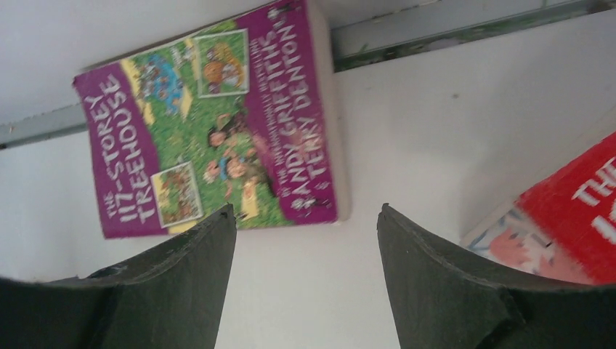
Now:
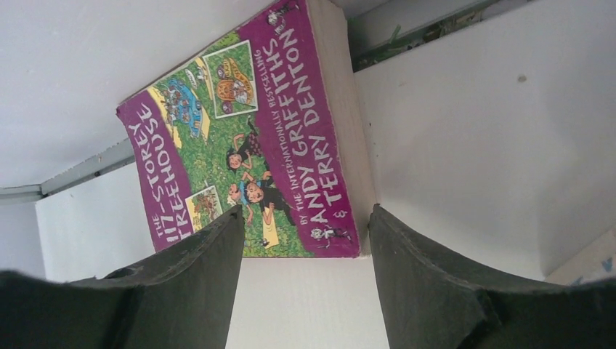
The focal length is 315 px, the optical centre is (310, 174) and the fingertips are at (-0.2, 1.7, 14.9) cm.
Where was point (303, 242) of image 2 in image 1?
[283, 212]
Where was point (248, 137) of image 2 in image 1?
[235, 116]
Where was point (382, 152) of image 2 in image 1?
[349, 139]
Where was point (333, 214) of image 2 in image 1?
[315, 186]
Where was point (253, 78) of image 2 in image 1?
[246, 63]
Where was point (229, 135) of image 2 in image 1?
[213, 114]
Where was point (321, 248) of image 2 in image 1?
[300, 217]
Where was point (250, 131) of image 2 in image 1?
[238, 111]
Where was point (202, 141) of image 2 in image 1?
[180, 118]
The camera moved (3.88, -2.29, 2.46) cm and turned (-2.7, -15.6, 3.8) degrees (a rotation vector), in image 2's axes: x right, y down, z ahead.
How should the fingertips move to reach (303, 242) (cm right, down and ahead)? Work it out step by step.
In image 1: (283, 212)
Lens distortion: small
Corrected for the turn = (283, 212) rotated by (2.7, 15.6, -3.8) degrees = (372, 196)
Parallax in x = 372 - 303 = 69 px
Pixels from centre = 372 - 310 = 62 px
Depth = (focal length · move right - pixels from centre · move ahead) / parallax = (315 · 3.88 - 62 · 2.46) / 69 = (1222.2 - 152.52) / 69 = 1069.68 / 69 = 15.5 cm
Right of the camera = (x - centre x) · depth / focal length = (303 - 310) · 15.5 / 315 = -0.3 cm
Down from the camera = (y - centre y) · depth / focal length = (242 - 174) · 15.5 / 315 = 3.3 cm
Offset = (right, down, depth) - fingertips = (-0.3, 3.3, 15.5) - (-0.2, 1.7, 14.9) = (-0.1, 1.6, 0.6) cm
Is that point where the fingertips would close? maybe
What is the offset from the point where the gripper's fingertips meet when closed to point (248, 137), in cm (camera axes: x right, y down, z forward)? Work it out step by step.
In image 1: (235, 116)
Lens distortion: small
Corrected for the turn = (235, 116) rotated by (2.7, 15.6, -3.8) degrees = (318, 105)
Parallax in x = 318 - 248 = 70 px
Pixels from centre = 318 - 310 = 8 px
Depth = (focal length · move right - pixels from centre · move ahead) / parallax = (315 · 3.88 - 8 · 2.46) / 70 = (1222.2 - 19.68) / 70 = 1202.52 / 70 = 17.2 cm
Right of the camera = (x - centre x) · depth / focal length = (248 - 310) · 17.2 / 315 = -3.4 cm
Down from the camera = (y - centre y) · depth / focal length = (137 - 174) · 17.2 / 315 = -2.0 cm
Offset = (right, down, depth) - fingertips = (-3.4, -2.0, 17.2) - (-0.2, 1.7, 14.9) = (-3.2, -3.7, 2.3) cm
Is that point where the fingertips would close? no
